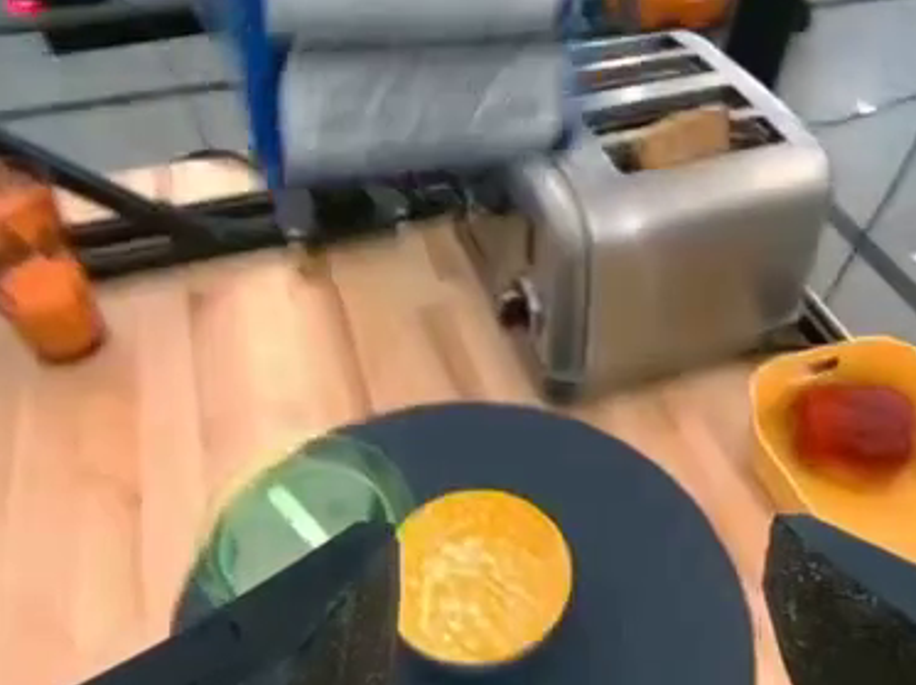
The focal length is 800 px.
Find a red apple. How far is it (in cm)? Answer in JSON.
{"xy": [853, 425], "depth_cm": 57.5}
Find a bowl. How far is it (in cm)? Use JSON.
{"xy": [482, 575], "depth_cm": 50.5}
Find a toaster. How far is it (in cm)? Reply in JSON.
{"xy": [683, 224], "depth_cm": 56.8}
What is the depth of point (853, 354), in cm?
60.5
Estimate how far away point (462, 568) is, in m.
0.507
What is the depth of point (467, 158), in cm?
57.3
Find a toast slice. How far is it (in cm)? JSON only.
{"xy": [683, 133], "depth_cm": 58.5}
